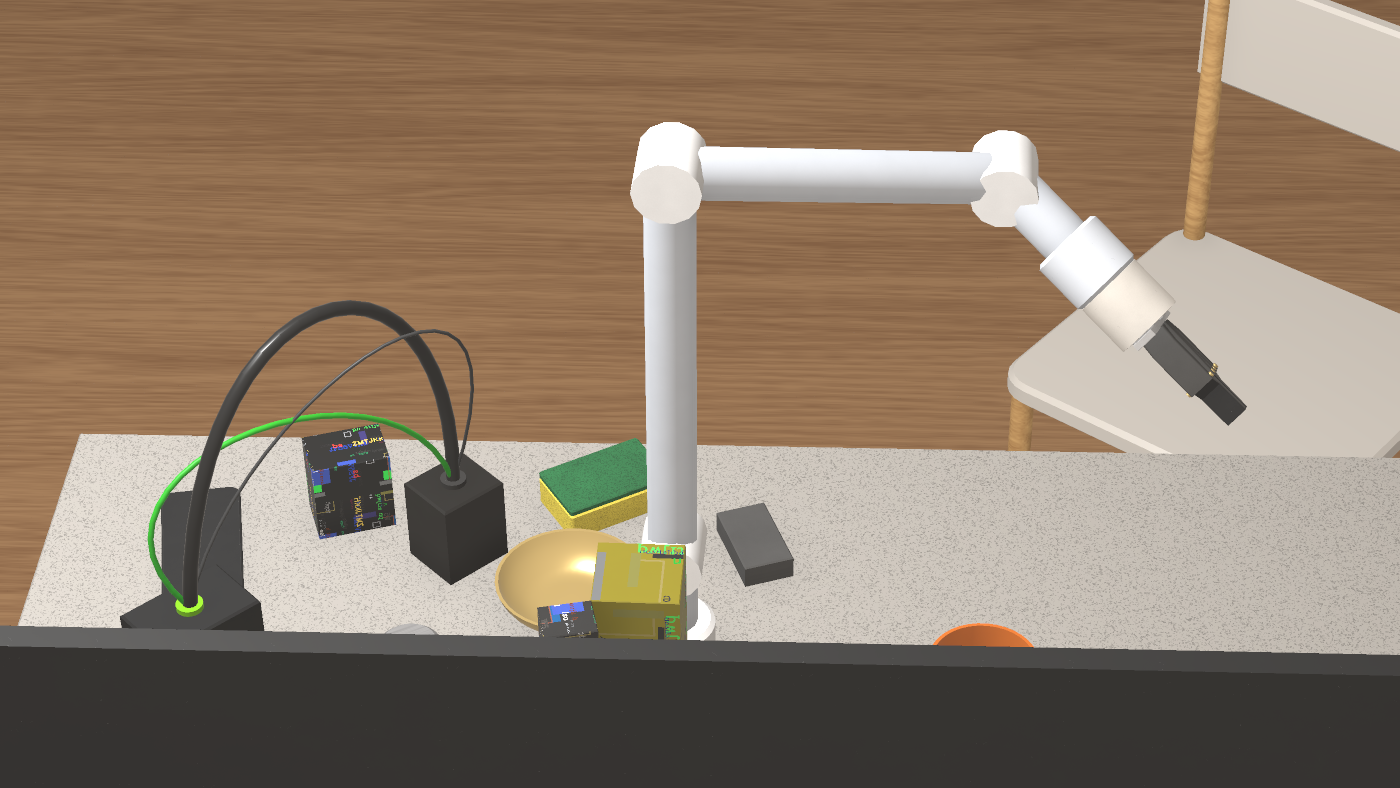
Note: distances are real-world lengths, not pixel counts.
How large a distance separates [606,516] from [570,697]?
2.408ft

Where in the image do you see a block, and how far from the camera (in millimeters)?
(755, 544), 2681 millimeters

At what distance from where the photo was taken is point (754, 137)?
4.860 meters

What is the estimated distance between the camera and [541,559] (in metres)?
2.680

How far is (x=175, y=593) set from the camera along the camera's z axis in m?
2.483

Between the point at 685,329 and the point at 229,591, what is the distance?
1.522 ft

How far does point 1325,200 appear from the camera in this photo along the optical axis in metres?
4.702

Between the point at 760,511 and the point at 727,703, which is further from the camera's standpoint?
the point at 760,511

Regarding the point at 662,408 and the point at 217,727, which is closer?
the point at 217,727

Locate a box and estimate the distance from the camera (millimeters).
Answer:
(349, 481), 2696 millimeters

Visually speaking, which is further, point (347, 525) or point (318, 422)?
point (318, 422)

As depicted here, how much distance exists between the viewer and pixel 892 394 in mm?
4327

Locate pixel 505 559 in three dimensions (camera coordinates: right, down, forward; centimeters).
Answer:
(-17.3, 14.7, 265.4)

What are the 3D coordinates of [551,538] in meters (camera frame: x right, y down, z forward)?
(-0.133, 0.130, 2.683)

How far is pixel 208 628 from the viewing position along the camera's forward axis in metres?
2.481

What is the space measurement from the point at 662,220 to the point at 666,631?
13.00 inches

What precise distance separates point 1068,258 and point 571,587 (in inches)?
22.49

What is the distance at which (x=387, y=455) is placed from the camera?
8.838ft

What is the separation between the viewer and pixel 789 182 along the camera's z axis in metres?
2.320
